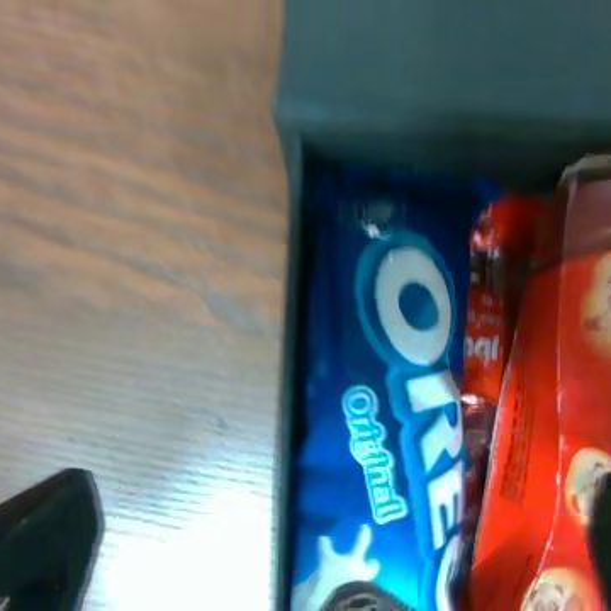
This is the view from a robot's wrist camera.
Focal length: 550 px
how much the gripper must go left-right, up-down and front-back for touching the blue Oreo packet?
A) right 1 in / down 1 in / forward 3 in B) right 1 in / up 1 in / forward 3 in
B
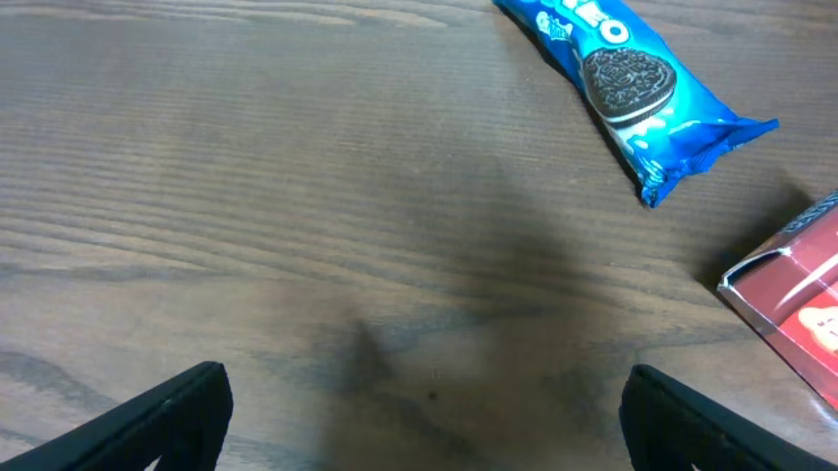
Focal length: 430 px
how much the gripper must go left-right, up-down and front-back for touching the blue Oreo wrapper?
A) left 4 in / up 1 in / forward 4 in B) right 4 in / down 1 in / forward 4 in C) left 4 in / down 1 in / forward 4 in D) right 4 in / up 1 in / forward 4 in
D
